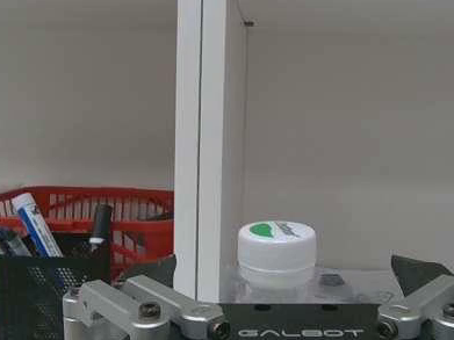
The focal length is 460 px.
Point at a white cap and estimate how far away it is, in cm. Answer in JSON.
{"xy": [276, 250], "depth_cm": 18.0}
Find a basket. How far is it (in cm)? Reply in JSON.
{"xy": [143, 211], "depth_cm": 60.1}
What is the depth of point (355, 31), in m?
0.551
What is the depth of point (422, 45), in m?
0.576
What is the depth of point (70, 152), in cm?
60.4
